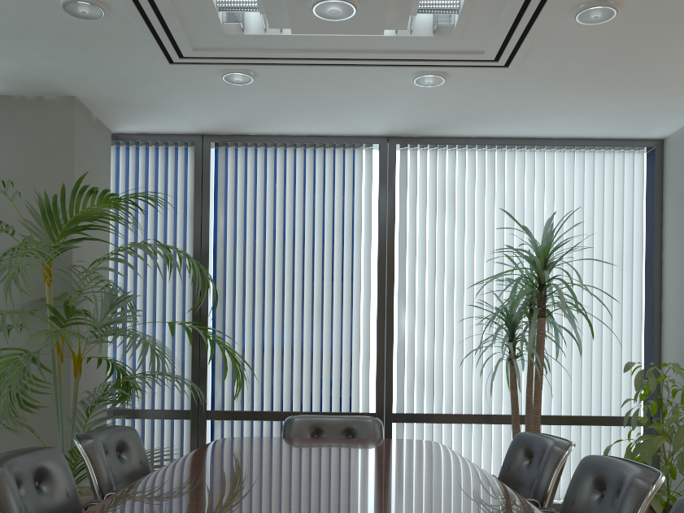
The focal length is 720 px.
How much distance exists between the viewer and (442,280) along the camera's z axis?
597cm

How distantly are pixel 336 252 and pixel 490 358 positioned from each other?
1.56 metres

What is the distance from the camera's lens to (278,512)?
7.17 feet

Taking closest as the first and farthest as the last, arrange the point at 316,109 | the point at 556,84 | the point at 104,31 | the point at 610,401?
the point at 104,31 → the point at 556,84 → the point at 316,109 → the point at 610,401

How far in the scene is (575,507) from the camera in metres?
2.80

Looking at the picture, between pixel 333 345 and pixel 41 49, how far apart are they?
3.00 meters

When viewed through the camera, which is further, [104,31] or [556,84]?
[556,84]

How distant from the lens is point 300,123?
5750 mm

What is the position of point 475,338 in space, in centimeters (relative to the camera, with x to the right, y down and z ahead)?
(111, 68, 594)

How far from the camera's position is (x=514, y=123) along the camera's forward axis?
18.6ft

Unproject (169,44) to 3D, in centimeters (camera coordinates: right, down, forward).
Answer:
(-99, -121, 432)

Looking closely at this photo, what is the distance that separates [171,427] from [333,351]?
4.93 feet

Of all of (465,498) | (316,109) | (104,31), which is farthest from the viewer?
(316,109)

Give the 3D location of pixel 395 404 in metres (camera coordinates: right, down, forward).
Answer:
(0.45, 1.23, 5.89)

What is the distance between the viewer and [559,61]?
4.53 metres

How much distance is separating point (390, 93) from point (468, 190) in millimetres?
1373

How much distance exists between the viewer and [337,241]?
6.03m

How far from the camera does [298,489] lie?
8.43 feet

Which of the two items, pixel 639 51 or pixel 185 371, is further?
pixel 185 371

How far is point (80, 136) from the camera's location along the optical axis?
17.4ft

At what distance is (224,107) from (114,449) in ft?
9.14

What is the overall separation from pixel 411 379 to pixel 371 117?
82.6 inches
